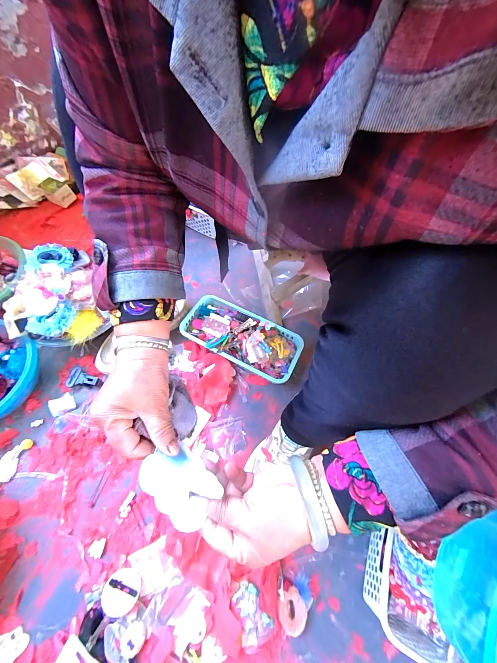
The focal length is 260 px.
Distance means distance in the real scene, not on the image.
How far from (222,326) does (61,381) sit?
0.360 meters

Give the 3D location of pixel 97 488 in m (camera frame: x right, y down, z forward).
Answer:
(-0.271, 0.282, 0.472)

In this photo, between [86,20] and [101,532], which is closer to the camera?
[86,20]

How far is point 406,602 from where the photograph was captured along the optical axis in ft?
1.210

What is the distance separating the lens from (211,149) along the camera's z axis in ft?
0.622

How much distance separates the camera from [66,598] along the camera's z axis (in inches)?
15.78

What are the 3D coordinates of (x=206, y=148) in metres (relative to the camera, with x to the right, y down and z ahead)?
(-0.030, -0.133, 0.191)

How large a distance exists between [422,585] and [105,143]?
0.627 metres

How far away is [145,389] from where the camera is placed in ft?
0.787

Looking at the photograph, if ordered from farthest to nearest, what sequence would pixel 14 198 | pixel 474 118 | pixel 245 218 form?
pixel 14 198 > pixel 245 218 > pixel 474 118

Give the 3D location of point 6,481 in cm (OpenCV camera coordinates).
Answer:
(-43.1, 26.6, 46.9)

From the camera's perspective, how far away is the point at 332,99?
105 millimetres

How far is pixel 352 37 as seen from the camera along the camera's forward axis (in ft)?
0.356

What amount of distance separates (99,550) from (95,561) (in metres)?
0.014

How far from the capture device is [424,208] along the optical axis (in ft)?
0.391

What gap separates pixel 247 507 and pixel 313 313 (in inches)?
21.63

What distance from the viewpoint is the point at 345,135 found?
109 millimetres

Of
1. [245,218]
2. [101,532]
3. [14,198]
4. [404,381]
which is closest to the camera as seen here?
[404,381]

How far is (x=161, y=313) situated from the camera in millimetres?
268

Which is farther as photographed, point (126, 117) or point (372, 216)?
point (126, 117)

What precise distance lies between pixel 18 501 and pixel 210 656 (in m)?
0.391

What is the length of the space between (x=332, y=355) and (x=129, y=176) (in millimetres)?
259
